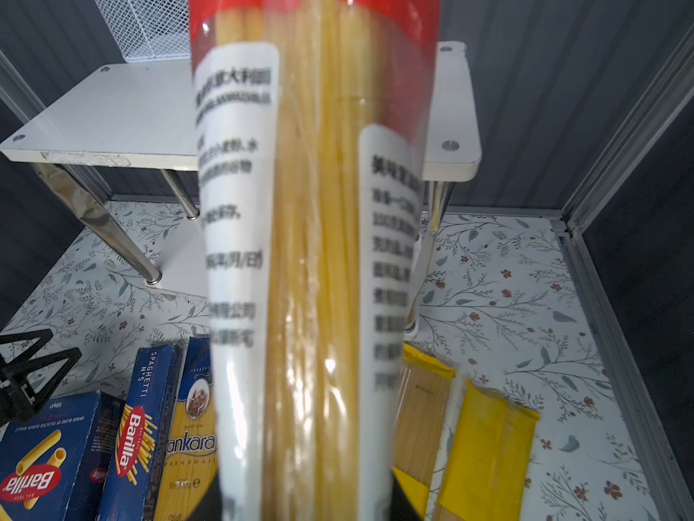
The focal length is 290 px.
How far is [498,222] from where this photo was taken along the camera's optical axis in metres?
0.643

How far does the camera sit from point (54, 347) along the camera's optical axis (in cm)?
50.5

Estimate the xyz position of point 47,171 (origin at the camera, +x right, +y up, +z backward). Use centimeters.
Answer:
(-36.8, 10.2, -30.7)

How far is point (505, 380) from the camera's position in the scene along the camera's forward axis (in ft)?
1.547

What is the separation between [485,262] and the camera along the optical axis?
591 mm

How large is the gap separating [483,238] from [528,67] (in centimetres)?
27.2

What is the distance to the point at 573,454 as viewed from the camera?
0.420m

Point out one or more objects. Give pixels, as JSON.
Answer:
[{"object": "red-clear bag", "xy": [310, 226]}]

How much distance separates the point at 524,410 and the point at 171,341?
0.569m

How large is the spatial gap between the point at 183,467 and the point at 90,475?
0.119m

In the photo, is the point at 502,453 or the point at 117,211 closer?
the point at 502,453

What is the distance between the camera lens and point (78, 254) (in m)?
0.638

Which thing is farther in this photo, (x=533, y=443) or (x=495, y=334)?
(x=495, y=334)

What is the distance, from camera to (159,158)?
24.8cm

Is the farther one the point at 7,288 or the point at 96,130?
the point at 7,288

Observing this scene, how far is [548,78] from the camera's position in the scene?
48.9cm

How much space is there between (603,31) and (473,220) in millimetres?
307

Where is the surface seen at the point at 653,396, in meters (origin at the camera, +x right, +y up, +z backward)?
(0.420, -0.176, -0.478)
